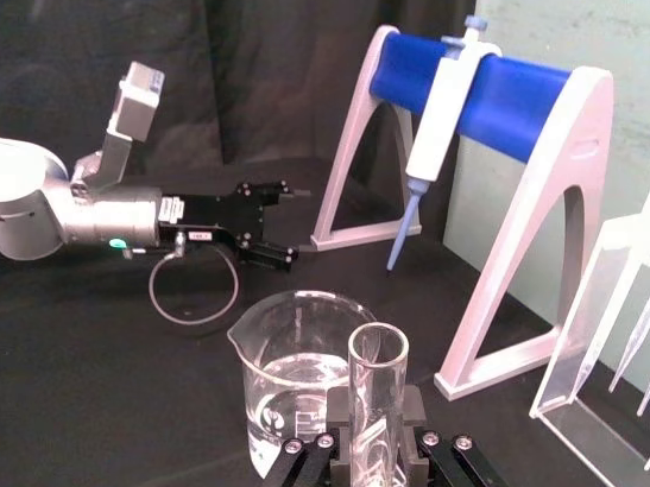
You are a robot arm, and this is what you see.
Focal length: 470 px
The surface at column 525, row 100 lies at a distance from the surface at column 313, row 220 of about 38.9 cm.
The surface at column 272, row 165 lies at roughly 88.7 cm from the camera.
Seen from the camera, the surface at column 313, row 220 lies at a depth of 69.4 cm.
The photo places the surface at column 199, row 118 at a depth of 82.3 cm.
